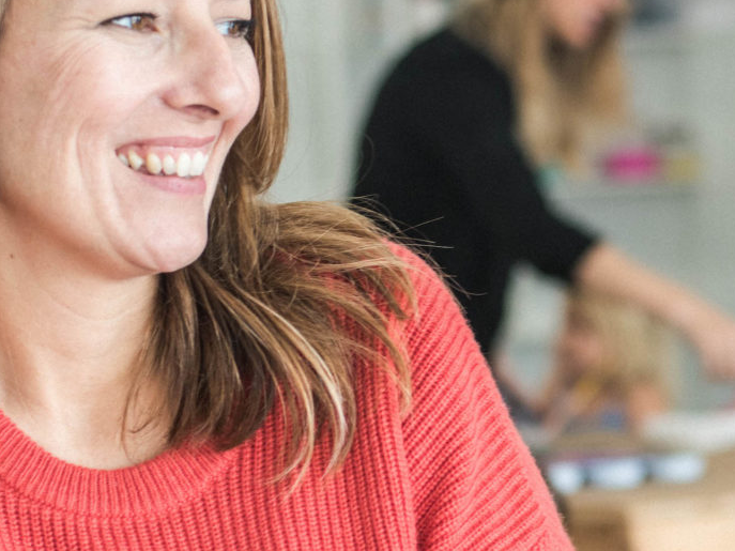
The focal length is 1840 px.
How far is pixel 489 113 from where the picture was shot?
2.57m

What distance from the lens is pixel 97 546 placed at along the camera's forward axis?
1032 millimetres

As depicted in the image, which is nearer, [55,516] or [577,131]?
[55,516]

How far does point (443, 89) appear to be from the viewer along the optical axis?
2.58 meters

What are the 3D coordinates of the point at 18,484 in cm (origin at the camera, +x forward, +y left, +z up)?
(105, 19, -12)

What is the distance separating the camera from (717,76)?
17.5 ft

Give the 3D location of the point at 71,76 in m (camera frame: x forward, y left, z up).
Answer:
(1.05, 0.16, 0.11)

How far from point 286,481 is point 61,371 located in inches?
6.5

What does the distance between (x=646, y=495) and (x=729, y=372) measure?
39cm

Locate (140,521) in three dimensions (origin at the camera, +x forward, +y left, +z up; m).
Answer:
(1.04, 0.13, -0.14)

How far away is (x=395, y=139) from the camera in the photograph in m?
2.62

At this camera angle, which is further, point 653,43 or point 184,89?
point 653,43

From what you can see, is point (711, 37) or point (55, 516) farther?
point (711, 37)

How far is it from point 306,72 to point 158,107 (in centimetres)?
382

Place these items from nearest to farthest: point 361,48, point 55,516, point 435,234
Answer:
point 55,516 < point 435,234 < point 361,48

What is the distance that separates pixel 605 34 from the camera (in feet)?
9.10

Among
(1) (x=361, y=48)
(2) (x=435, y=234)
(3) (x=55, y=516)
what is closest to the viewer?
(3) (x=55, y=516)

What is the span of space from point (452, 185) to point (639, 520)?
2.52 ft

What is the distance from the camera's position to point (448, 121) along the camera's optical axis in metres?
2.57

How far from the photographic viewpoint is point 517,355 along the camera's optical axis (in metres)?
5.16

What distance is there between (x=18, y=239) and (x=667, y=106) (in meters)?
4.51

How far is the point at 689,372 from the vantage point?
17.4 feet
